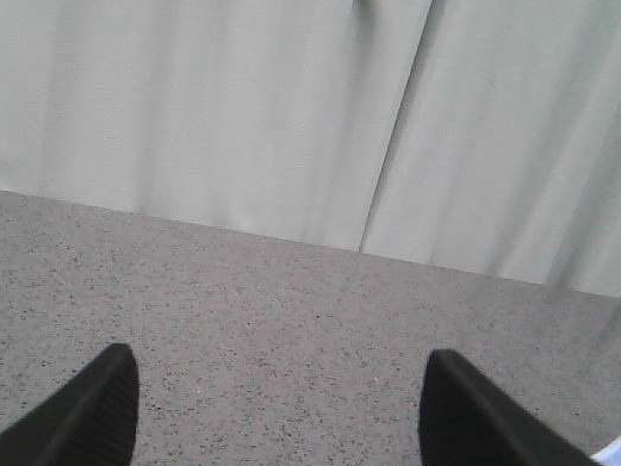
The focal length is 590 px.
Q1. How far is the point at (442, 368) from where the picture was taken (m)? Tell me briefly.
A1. Seen from the camera, the point at (442, 368) lies at a depth of 0.106 m.

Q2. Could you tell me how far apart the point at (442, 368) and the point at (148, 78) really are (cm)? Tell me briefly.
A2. The Euclidean distance from the point at (442, 368) to the point at (148, 78) measures 51.3 cm.

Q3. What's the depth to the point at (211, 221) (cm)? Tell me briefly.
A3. The distance between the lens and the point at (211, 221) is 63.5 cm.

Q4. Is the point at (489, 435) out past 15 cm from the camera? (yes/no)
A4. No

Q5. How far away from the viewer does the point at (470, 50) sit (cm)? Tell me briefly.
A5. The camera is separated from the point at (470, 50) by 60.6 cm.

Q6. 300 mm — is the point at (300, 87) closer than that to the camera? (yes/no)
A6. No

